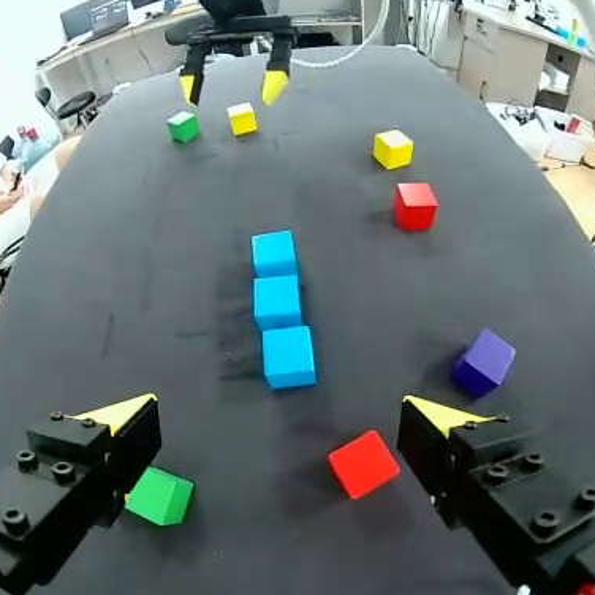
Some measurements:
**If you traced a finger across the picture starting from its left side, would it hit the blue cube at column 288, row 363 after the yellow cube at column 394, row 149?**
no

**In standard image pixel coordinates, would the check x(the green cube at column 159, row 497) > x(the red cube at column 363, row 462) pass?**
no

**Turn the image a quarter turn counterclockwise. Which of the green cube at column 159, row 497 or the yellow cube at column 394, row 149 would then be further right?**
the green cube

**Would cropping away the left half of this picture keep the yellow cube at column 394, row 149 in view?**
yes

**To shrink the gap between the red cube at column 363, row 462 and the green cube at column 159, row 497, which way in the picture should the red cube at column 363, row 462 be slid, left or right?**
left

